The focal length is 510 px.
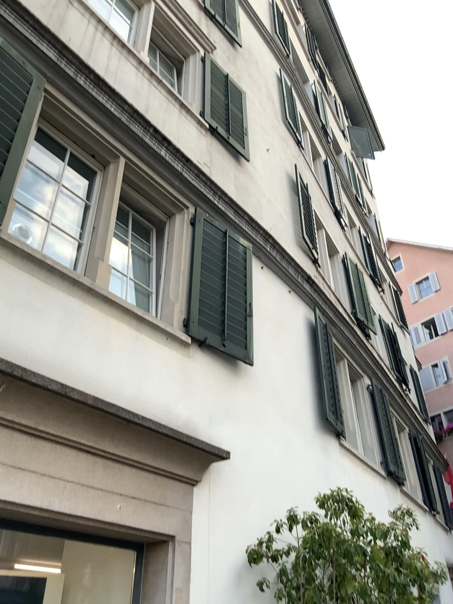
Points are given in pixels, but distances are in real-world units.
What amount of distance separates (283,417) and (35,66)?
3.50 metres

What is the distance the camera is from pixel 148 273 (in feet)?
13.6

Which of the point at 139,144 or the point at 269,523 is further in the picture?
the point at 139,144

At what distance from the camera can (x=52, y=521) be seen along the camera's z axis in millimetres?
2615

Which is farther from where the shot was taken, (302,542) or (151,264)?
(151,264)

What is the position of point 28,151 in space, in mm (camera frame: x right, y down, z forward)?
(-1350, -1014, 3430)

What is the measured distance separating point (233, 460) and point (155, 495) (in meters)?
0.92

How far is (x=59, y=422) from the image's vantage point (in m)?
2.64

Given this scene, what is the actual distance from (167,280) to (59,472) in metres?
1.92

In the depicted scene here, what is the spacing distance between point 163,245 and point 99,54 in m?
1.69

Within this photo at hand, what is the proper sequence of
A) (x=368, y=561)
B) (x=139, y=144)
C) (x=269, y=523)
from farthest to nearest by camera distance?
(x=139, y=144)
(x=269, y=523)
(x=368, y=561)

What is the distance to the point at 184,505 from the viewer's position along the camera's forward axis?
3291mm

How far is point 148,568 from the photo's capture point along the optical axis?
9.99 ft

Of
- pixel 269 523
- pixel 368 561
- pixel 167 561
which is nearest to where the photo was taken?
pixel 167 561

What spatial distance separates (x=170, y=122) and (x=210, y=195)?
0.80 m

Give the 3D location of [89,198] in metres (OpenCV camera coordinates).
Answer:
(-1.06, -0.79, 3.91)

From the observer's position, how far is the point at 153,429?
310cm

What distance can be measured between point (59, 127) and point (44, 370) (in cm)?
195

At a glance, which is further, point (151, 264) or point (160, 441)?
point (151, 264)

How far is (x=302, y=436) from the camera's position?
4.93 meters

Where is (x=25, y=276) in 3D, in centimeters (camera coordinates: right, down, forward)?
(-115, -14, 288)

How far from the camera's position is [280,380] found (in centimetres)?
493

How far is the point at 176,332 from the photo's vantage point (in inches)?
152
